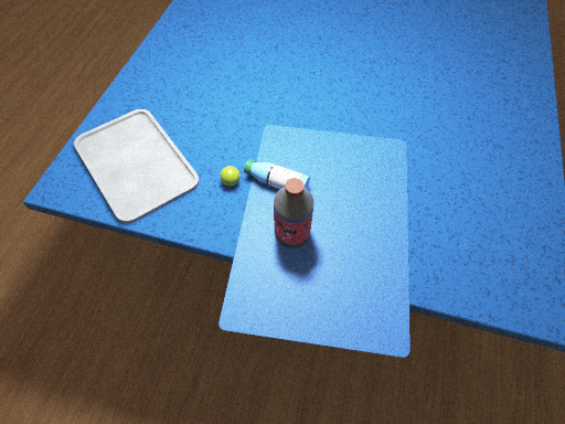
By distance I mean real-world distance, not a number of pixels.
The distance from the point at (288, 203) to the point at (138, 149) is 404 millimeters.
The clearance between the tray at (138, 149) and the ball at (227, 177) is 45 millimeters.
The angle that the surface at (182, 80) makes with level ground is 0°.
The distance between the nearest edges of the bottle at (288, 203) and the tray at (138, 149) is 183 millimeters.
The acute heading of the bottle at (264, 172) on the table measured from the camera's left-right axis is 23°.
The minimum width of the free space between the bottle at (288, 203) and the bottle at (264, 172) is 39 millimeters.
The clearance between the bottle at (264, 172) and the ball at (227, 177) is 9 millimeters.
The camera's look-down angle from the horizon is 58°.
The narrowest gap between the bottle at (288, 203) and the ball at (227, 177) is 117 millimeters.
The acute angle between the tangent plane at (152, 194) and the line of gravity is 90°.
